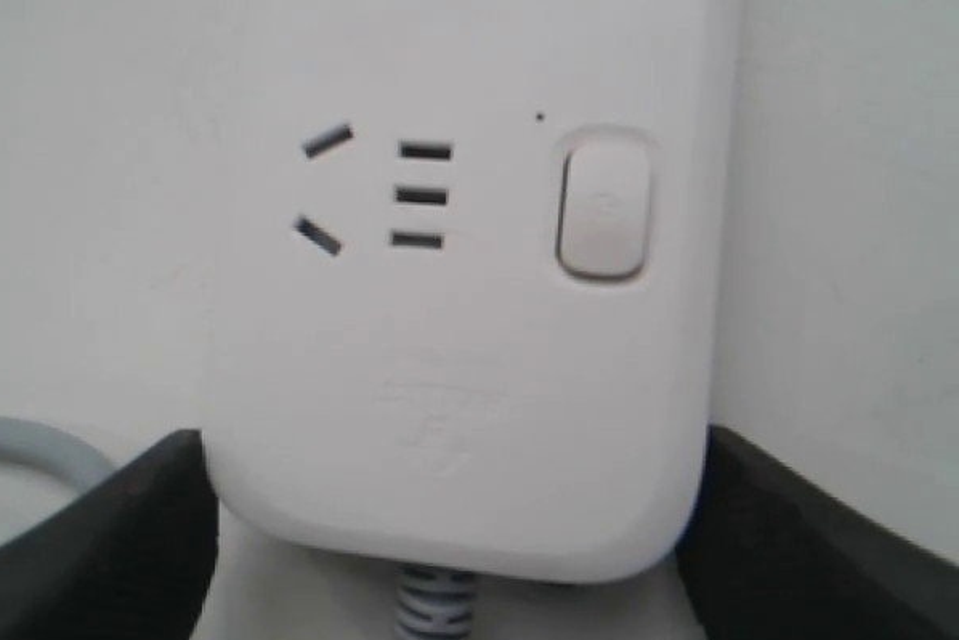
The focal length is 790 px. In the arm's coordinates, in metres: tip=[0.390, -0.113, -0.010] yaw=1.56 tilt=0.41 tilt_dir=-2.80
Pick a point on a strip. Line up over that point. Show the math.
Strip: pixel (446, 345)
Where the gripper would land: (454, 517)
Error right in the picture ~ 0.002 m
Error up in the picture ~ 0.026 m
Picture right, in the arm's axes = (cos(yaw), sin(yaw)) = (cos(1.56), sin(1.56)) = (0.011, 1.000)
Picture up, in the arm's axes = (-sin(yaw), cos(yaw)) = (-1.000, 0.011)
Move = error right * picture right + error up * picture up = 0.002 * (0.011, 1.000) + 0.026 * (-1.000, 0.011) = (-0.026, 0.002) m
New position = tip + move = (0.390, -0.113) + (-0.026, 0.002) = (0.364, -0.111) m
Length of the move = sqrt((-0.026)**2 + 0.002**2) = 0.026 m
Lined up before the move (within 0.02 m)? 0.026 >= 0.02, so no
